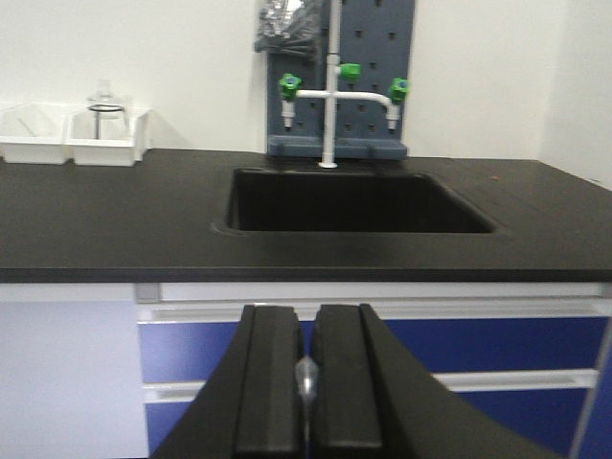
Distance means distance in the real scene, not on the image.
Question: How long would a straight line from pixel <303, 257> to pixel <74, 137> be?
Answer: 72.6 cm

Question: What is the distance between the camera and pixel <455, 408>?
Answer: 7.9 cm

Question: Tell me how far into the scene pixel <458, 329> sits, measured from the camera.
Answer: 78.7 cm

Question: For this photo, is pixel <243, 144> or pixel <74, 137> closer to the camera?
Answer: pixel <74, 137>

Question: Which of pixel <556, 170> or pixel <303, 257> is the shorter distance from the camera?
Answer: pixel <303, 257>

